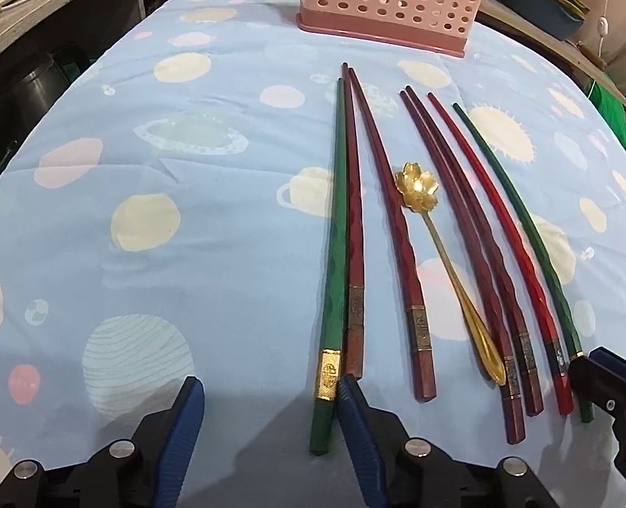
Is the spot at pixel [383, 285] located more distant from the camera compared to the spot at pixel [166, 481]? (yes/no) yes
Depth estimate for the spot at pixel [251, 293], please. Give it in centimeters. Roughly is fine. 14
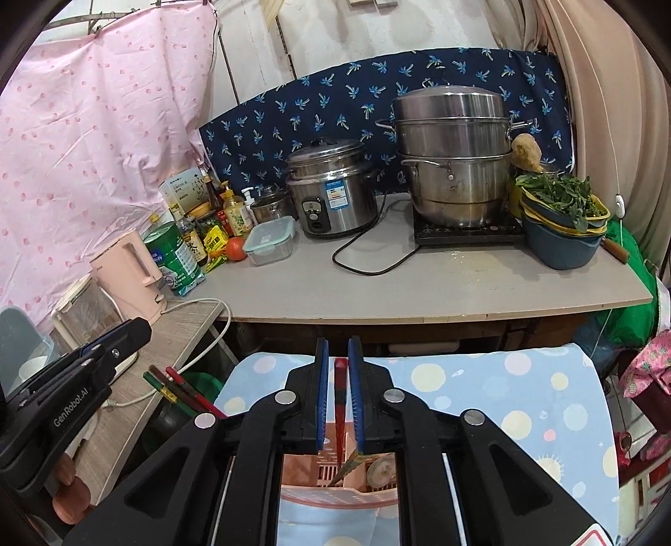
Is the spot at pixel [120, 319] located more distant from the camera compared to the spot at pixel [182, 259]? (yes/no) no
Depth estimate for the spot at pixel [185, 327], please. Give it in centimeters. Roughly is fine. 52
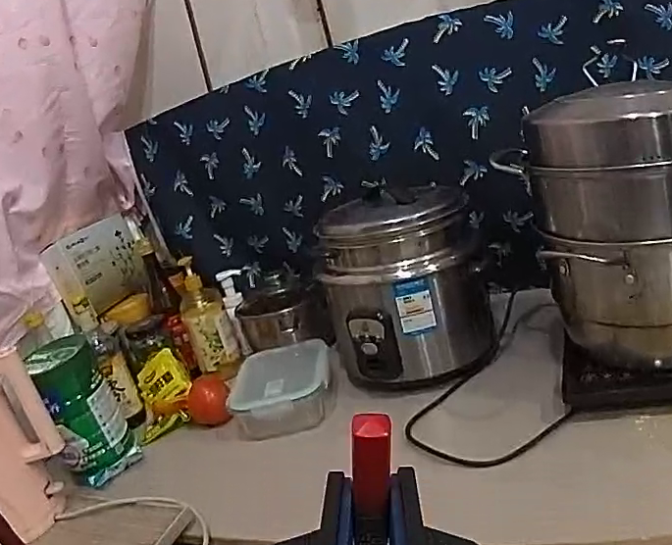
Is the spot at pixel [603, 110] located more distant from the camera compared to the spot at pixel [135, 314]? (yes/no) no
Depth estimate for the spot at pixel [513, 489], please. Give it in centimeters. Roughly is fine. 60
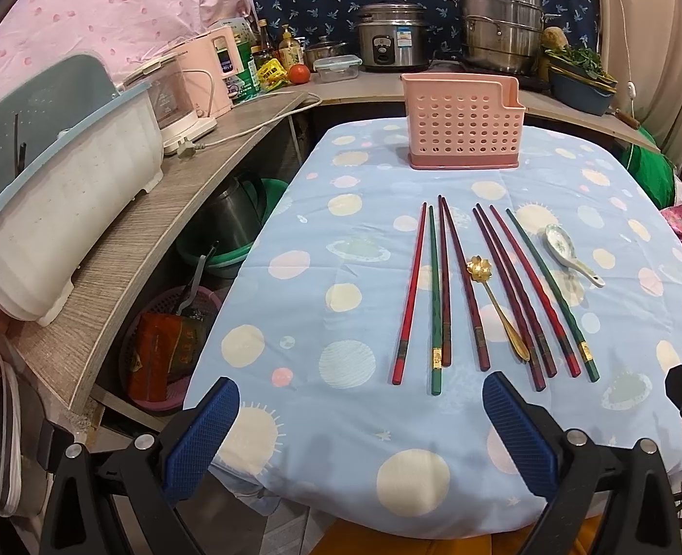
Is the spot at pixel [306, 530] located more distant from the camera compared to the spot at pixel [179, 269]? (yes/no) no
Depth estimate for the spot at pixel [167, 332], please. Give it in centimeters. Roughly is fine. 46
